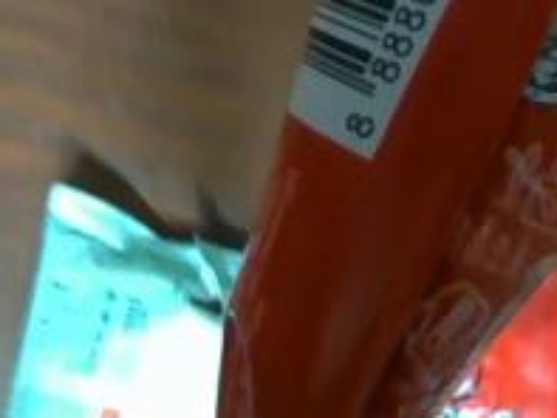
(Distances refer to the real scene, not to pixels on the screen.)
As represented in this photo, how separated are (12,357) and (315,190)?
18.5 cm

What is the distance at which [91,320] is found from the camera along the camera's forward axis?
219mm

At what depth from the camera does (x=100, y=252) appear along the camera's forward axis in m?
0.224

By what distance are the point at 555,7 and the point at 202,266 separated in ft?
0.556

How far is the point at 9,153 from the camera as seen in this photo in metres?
0.237

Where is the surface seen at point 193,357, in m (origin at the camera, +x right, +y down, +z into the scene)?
(-0.020, 0.035, 0.217)

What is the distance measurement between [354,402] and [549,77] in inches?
1.08

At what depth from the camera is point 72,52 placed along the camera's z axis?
23.9 centimetres

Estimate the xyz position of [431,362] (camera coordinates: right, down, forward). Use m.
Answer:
(0.011, 0.011, 0.068)

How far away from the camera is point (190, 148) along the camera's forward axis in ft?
0.797

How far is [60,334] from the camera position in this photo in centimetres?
21.8

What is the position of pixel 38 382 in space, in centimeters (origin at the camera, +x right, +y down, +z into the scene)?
(-5.7, 4.1, 21.8)

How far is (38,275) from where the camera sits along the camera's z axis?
238mm

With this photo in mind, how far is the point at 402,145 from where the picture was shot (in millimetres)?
67

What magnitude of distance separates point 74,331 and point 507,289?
166mm

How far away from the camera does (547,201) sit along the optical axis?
66mm

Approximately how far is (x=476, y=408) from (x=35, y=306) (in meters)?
0.108
